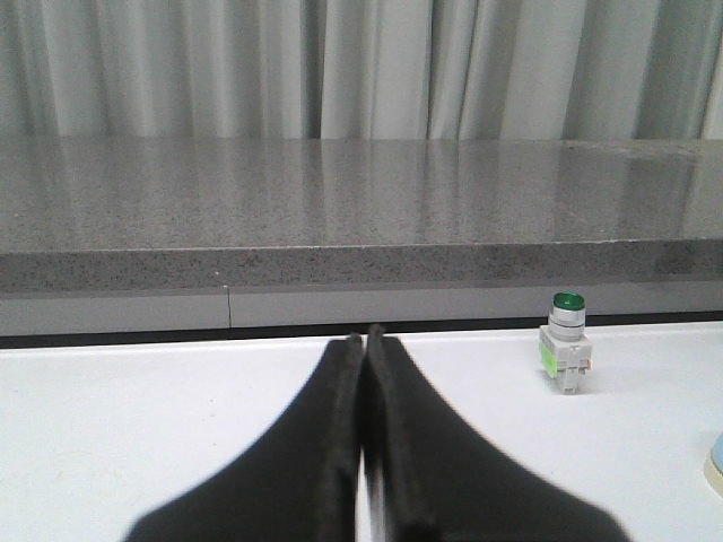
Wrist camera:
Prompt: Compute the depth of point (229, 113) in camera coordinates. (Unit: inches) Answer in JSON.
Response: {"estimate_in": 42.5}

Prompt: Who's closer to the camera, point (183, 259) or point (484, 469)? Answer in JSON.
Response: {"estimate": "point (484, 469)"}

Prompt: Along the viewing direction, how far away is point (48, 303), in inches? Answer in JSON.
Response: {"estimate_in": 20.2}

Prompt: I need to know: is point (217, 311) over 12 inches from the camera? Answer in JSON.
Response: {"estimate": true}

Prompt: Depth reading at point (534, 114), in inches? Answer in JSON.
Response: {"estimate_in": 46.6}

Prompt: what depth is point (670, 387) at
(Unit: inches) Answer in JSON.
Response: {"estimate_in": 18.7}

